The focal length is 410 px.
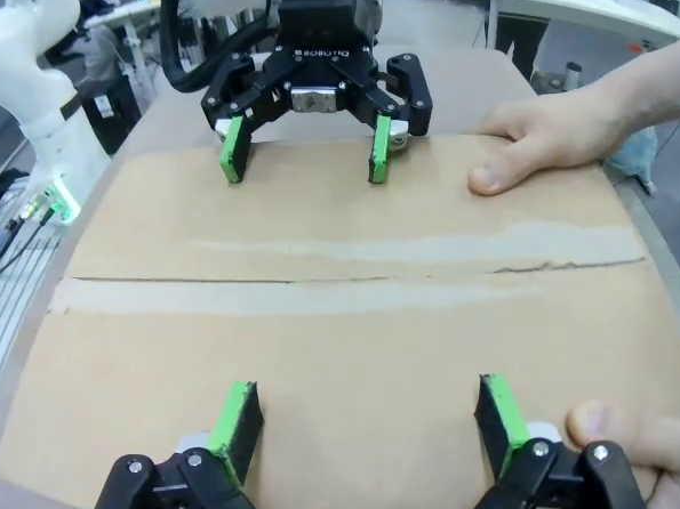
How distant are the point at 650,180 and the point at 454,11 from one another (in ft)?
7.272

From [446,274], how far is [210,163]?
18.6cm

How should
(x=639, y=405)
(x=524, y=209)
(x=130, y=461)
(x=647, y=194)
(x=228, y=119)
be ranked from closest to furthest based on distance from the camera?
(x=130, y=461) < (x=639, y=405) < (x=524, y=209) < (x=228, y=119) < (x=647, y=194)

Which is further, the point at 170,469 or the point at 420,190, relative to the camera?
the point at 420,190

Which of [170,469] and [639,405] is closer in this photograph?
[170,469]

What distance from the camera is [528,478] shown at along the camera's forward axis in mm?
93

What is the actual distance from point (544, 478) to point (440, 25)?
317.9 cm

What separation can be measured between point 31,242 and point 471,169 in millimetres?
731

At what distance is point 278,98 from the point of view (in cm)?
27.6

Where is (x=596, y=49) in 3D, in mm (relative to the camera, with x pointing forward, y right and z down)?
(2797, 2219, -1809)

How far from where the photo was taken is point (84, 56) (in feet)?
5.708

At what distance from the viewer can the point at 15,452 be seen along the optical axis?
0.144 meters

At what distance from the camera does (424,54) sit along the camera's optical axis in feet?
2.125

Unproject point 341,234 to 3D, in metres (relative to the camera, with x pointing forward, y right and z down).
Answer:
(0.227, 0.001, -0.011)

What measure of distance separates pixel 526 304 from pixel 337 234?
107 millimetres

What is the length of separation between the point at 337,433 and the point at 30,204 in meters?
0.702

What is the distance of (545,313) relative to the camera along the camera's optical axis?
0.181m

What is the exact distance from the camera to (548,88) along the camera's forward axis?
1450mm

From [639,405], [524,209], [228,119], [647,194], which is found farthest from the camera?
[647,194]

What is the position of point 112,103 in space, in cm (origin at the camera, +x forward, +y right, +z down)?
(162.8, -105.6, -70.6)

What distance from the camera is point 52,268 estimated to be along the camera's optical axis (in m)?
0.366

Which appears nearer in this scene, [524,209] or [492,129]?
[524,209]

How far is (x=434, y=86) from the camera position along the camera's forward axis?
557 mm
